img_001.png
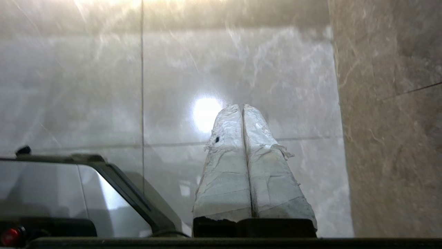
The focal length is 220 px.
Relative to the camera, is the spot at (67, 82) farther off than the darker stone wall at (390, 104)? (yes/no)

yes

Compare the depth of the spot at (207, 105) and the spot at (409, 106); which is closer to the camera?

the spot at (409, 106)

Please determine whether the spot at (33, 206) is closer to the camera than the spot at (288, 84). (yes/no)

yes

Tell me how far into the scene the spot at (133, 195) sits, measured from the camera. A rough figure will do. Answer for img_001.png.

40cm

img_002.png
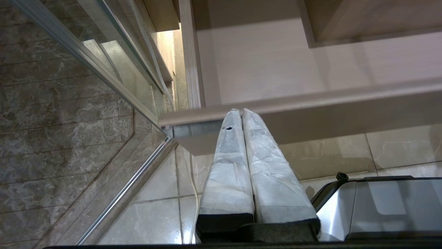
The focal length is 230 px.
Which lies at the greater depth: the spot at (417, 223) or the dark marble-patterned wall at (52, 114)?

the dark marble-patterned wall at (52, 114)

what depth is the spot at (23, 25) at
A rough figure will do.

71cm

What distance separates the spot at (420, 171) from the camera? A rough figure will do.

61cm

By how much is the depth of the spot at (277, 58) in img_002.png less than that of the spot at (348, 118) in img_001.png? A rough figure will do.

15cm

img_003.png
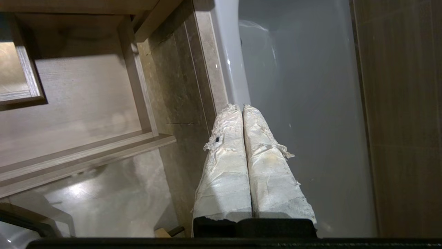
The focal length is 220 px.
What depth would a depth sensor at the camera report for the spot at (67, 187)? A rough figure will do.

88cm

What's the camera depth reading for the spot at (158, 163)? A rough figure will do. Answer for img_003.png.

110cm

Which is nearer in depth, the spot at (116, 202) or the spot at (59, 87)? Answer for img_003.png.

the spot at (59, 87)

